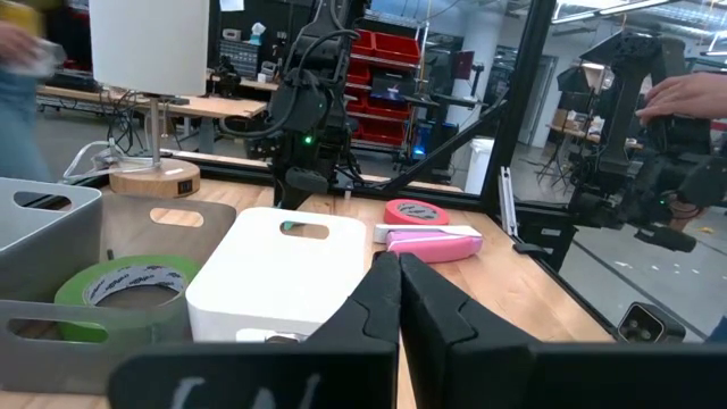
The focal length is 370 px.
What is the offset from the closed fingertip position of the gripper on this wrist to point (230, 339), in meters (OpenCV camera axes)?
(-0.105, 0.072, 0.145)

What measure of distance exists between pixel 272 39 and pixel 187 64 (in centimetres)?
468.3

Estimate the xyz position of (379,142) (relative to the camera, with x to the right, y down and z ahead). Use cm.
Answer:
(18.0, -89.3, 500.3)

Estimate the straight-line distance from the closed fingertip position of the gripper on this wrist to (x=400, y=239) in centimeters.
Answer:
41.6

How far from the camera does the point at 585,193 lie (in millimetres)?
839

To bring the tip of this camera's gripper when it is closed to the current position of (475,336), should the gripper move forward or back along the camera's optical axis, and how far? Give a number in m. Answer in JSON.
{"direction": "back", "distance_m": 0.049}

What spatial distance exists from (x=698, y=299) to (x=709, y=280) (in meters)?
0.56

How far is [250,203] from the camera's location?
65.7 centimetres

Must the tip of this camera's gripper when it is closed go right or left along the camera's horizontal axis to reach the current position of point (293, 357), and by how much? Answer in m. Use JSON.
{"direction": "left", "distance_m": 0.017}

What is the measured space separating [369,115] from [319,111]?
4.58 m

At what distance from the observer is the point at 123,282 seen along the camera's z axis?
36.9 centimetres

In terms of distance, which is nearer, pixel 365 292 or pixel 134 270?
pixel 365 292

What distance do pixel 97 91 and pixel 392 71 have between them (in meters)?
3.48

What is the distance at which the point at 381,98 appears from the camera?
15.888ft

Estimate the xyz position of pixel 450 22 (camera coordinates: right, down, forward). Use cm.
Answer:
(100.3, -223.2, 438.1)

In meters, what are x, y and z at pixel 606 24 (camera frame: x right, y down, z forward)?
(2.997, -2.304, 4.554)

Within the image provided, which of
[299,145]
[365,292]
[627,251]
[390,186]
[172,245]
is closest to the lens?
[365,292]

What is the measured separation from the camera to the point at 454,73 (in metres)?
4.39

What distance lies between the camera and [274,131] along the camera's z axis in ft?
1.51

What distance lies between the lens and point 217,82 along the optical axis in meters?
2.50

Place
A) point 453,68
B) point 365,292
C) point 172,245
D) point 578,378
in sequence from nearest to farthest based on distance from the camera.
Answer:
point 578,378 < point 365,292 < point 172,245 < point 453,68

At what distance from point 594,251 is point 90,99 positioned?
3801 millimetres

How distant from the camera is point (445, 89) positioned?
453.7cm

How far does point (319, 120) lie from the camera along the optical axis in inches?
18.79

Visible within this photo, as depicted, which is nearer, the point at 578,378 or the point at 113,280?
the point at 578,378

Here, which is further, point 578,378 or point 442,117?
point 442,117

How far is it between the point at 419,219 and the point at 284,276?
0.37 meters
